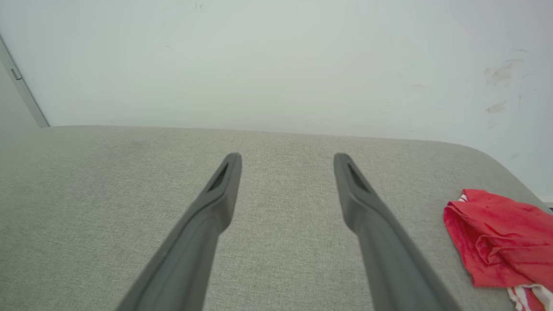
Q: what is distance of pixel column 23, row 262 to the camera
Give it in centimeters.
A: 26.7 cm
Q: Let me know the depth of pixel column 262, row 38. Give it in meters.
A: 0.574 m
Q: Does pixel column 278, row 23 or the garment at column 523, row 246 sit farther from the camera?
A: Pixel column 278, row 23
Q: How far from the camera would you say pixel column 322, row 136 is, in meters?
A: 0.504 m
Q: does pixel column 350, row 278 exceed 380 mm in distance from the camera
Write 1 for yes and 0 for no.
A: 0
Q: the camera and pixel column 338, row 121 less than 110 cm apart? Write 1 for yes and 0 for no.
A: 1
